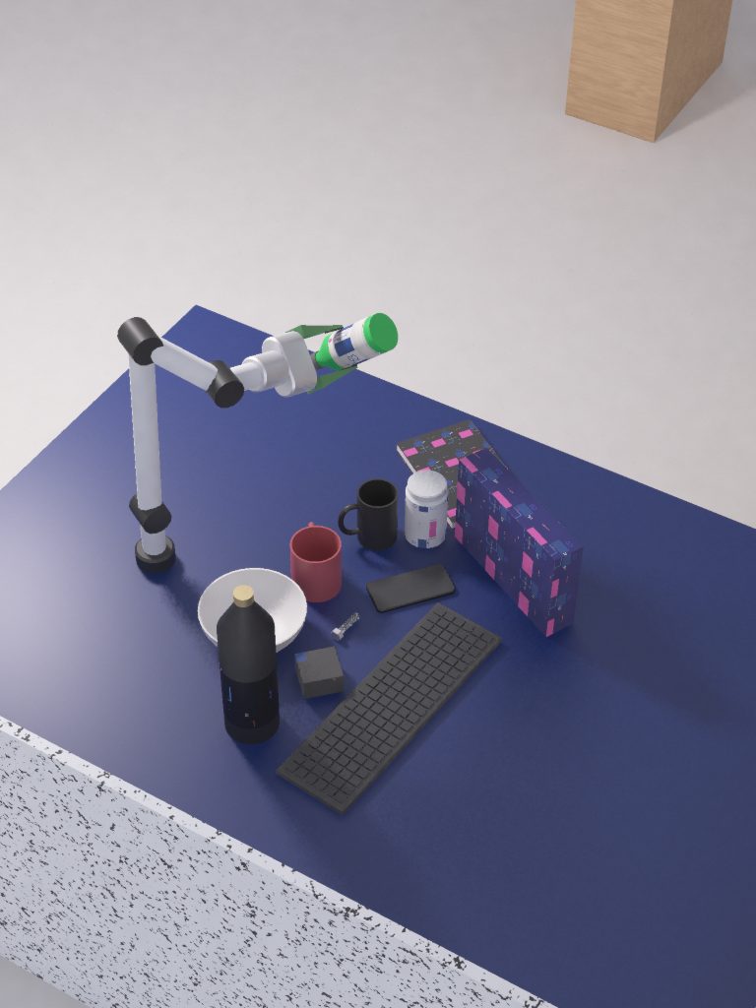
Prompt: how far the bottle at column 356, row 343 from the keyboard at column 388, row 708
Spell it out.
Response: Sixty centimetres

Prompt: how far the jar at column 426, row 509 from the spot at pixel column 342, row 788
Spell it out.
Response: Fifty-four centimetres

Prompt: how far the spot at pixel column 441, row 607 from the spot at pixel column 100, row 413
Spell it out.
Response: Eighty centimetres

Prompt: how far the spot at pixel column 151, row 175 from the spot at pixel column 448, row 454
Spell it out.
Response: Two hundred two centimetres

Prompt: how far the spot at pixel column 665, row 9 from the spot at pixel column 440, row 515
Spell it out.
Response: Two hundred twenty-seven centimetres

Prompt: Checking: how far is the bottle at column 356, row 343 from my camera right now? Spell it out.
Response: Two hundred ninety-seven centimetres

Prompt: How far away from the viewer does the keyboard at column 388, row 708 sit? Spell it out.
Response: Two hundred eighty-seven centimetres

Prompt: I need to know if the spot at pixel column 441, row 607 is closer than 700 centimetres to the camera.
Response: Yes

